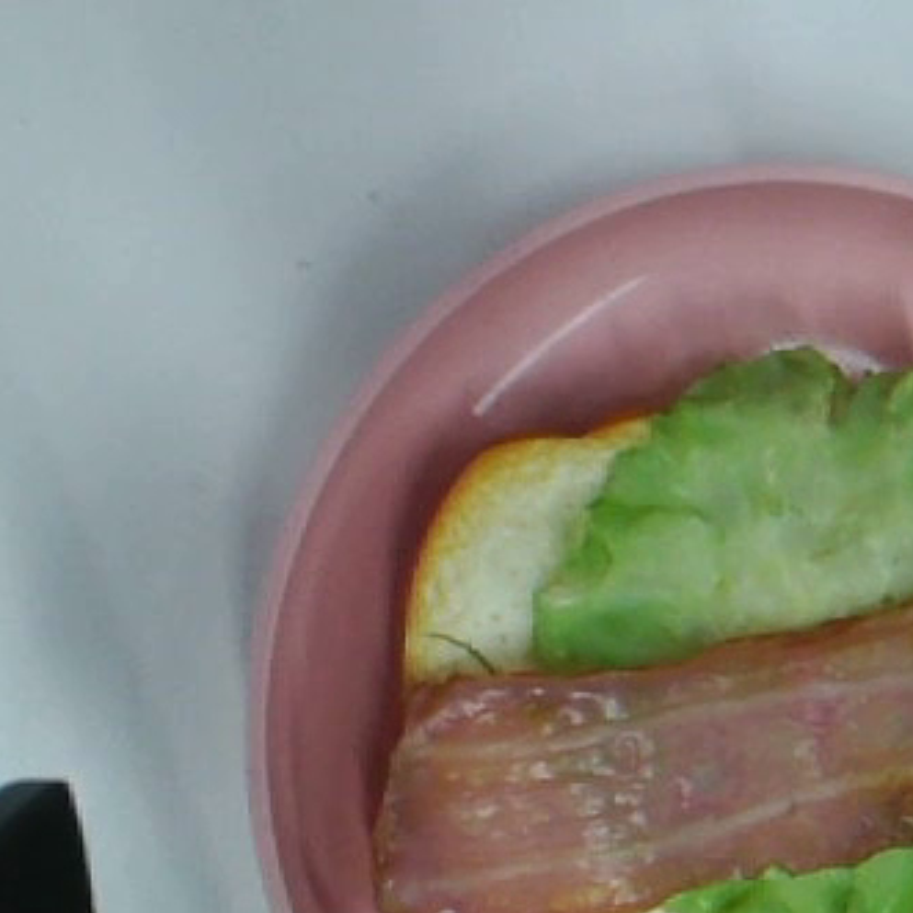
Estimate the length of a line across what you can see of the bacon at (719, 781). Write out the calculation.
True size ≈ 4.1 cm
Edges: (698, 655), (736, 875)
Size in the image = √((736 − 698)² + (875 − 655)²) = 223 px
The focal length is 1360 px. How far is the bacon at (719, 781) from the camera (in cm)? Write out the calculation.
Depth = focal length × true size ÷ size in the image = 1360 × 4.1 ÷ 223 = 25.0 cm
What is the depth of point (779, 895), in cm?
25.6
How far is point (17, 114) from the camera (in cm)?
24.7
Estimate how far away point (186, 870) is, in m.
0.259
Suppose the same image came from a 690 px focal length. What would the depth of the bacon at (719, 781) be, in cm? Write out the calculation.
Depth = focal length × true size ÷ size in the image = 690 × 4.1 ÷ 223 = 12.7 cm
